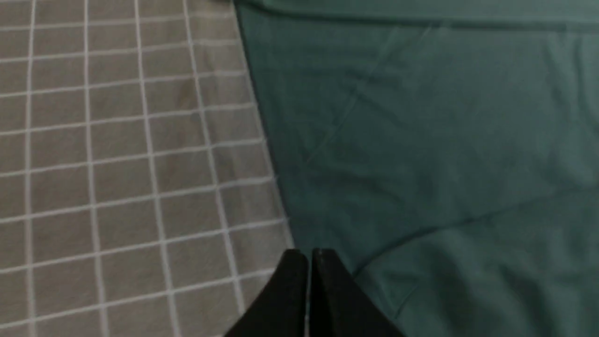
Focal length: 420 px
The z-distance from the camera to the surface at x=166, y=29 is 16.3 inches.
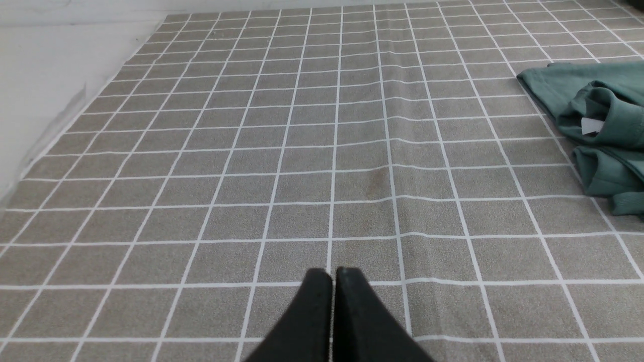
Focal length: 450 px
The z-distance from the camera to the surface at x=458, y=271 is 11.3 inches.
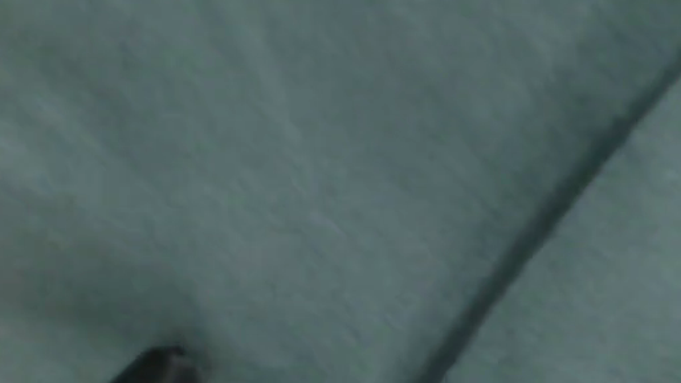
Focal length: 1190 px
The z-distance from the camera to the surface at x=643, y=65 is 4.2 inches.
